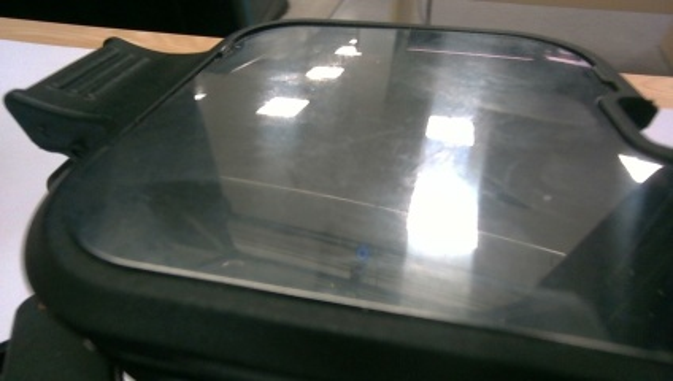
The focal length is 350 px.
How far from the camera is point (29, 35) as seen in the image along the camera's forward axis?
15.21 inches

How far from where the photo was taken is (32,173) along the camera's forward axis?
21.1cm

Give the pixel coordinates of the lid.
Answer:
(381,177)
